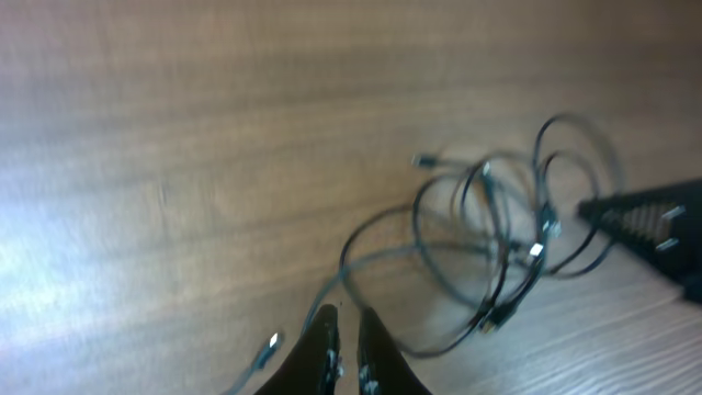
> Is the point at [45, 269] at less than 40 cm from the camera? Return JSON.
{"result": true}
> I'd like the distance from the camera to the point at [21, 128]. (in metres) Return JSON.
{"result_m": 0.258}
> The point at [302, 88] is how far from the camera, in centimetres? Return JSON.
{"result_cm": 32.3}
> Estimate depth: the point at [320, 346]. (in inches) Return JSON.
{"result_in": 2.8}
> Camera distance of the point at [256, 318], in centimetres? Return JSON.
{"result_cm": 28.0}
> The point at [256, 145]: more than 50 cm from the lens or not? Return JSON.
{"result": false}
